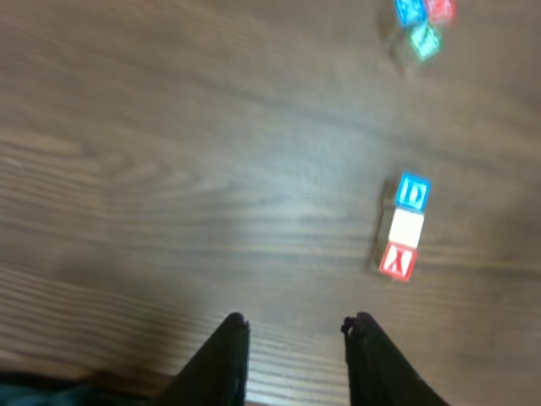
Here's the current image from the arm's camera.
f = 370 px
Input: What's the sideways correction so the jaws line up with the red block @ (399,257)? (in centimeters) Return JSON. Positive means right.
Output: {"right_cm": 9.7}
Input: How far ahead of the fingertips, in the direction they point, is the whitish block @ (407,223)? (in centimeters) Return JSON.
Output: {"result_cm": 22.8}
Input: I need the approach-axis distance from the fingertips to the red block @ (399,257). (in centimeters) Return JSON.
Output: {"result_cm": 21.2}
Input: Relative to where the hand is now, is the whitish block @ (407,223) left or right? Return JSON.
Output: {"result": "right"}
